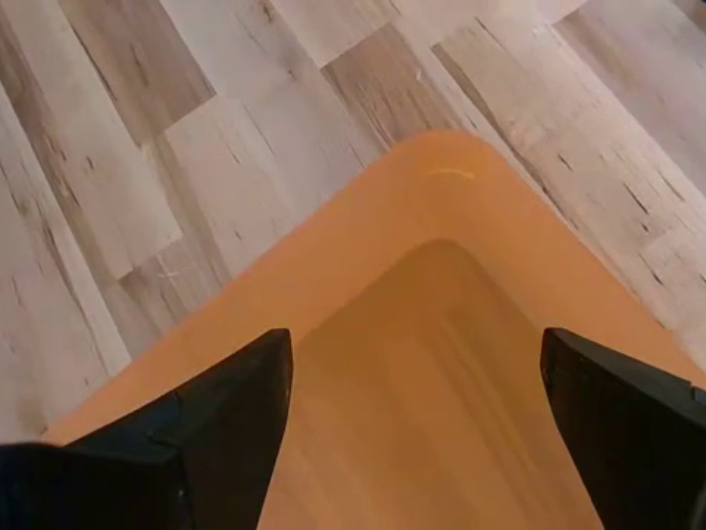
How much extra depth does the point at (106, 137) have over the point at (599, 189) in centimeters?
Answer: Roughly 4.7 centimeters.
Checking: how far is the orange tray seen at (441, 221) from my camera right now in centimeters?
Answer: 18.8 centimeters.
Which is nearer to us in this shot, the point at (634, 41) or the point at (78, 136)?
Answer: The point at (634, 41) is closest.
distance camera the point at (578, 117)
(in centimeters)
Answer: It's about 18.7 centimeters away.
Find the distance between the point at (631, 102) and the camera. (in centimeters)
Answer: Roughly 18.4 centimeters from the viewpoint.
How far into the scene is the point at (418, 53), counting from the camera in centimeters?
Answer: 20.6 centimeters or so.
